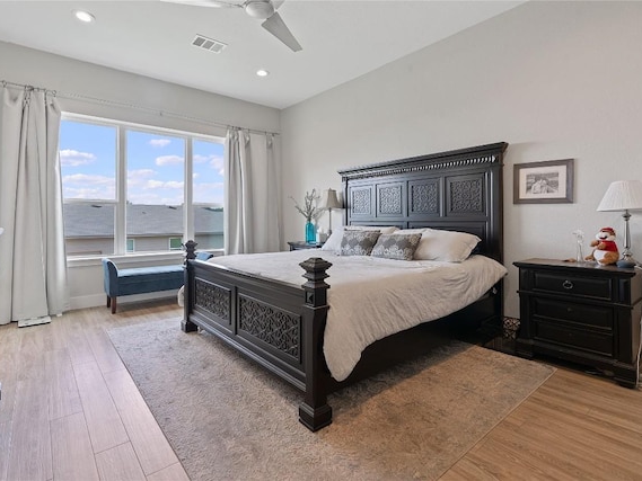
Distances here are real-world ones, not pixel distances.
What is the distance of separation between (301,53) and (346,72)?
79cm

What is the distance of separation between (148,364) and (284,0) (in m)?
3.29

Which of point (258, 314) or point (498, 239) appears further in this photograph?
point (498, 239)

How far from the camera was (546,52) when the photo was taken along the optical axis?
9.98 feet

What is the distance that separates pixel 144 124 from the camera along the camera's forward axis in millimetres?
4679

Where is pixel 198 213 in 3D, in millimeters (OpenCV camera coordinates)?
(-1948, -429, 5420)

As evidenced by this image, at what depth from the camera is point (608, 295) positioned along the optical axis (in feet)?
7.93

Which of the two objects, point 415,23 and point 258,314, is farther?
point 415,23

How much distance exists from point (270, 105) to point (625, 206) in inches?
198

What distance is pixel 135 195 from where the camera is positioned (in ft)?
15.8

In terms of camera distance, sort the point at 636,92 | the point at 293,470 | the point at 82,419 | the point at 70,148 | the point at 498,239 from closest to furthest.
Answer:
the point at 293,470 → the point at 82,419 → the point at 636,92 → the point at 498,239 → the point at 70,148

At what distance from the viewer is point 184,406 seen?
6.84 ft

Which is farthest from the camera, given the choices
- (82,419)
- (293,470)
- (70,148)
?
(70,148)

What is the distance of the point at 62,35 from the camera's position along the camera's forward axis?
11.8 ft

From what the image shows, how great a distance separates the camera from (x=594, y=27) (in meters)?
2.79

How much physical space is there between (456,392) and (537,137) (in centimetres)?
234

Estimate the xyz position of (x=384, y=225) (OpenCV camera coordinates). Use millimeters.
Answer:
(782, -183, 4307)

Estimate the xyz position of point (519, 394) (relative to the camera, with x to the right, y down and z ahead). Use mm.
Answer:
(1269, 988, 2237)

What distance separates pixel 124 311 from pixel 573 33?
212 inches

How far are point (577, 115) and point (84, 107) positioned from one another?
5.24 m

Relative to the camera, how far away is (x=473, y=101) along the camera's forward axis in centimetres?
355

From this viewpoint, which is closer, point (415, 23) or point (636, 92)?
point (636, 92)

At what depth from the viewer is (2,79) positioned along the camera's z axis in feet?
12.1
